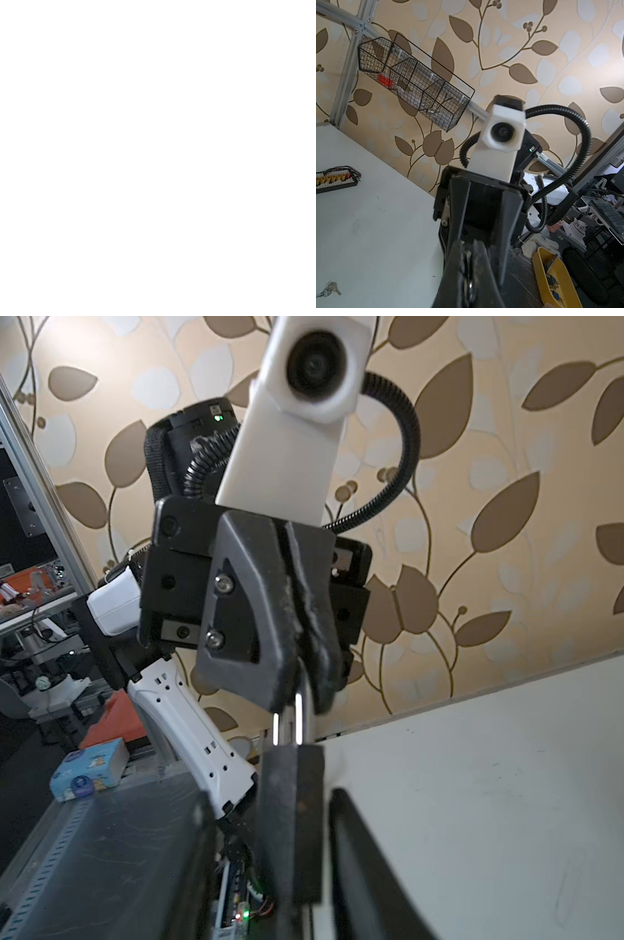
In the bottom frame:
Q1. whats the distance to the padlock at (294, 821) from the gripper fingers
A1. Around 20 millimetres to the padlock at (294, 821).

